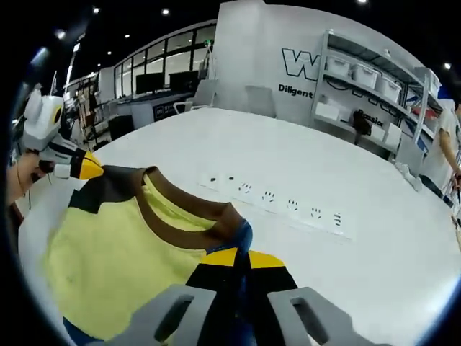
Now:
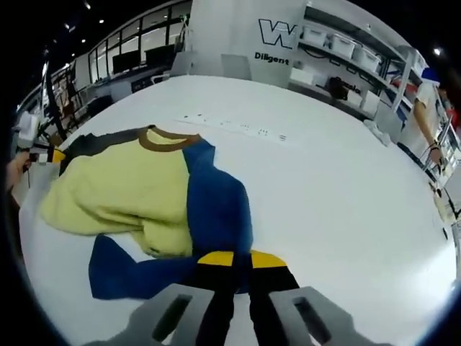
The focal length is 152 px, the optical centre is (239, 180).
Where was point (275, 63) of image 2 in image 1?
[299, 96]
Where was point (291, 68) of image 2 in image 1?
[316, 102]
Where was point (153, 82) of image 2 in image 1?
[176, 109]
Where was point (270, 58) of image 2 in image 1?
[294, 91]
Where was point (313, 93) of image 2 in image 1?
[339, 130]
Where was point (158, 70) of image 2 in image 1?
[181, 96]
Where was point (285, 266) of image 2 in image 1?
on the gripper
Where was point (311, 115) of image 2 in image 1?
[353, 171]
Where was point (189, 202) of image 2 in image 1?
out of view
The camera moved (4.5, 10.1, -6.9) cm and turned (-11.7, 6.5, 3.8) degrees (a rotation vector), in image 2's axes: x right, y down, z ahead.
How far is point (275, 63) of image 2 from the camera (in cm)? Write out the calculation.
In image 1: (299, 96)
Lens distortion: too large to triangulate
Depth: about 174.0 cm
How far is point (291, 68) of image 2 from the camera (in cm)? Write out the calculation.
In image 1: (316, 102)
Lens distortion: too large to triangulate
Depth: about 129.9 cm
